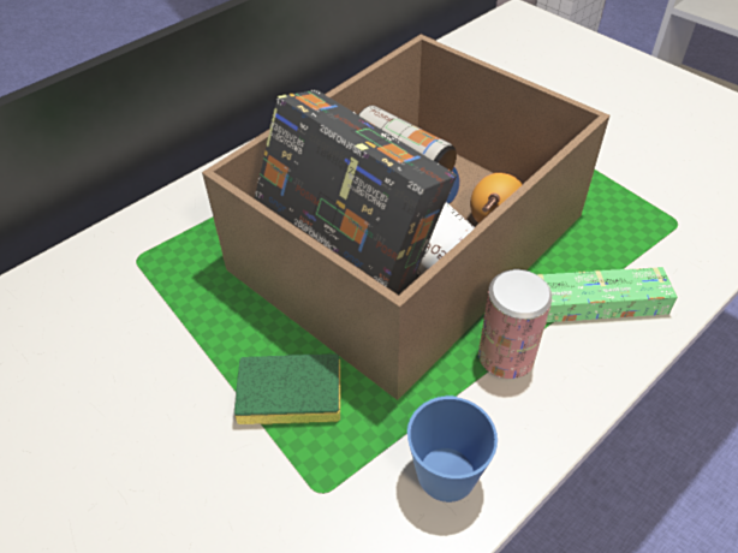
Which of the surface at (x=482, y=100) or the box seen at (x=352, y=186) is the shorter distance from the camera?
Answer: box seen at (x=352, y=186)
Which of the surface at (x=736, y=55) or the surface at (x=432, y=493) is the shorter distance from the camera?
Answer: surface at (x=432, y=493)
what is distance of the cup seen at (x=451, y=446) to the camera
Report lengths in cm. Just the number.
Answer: 73.7
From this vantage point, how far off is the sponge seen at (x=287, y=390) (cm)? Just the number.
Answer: 76.4
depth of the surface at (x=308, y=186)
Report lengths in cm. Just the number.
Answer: 74.4
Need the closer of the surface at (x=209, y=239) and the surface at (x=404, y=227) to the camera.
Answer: surface at (x=404, y=227)
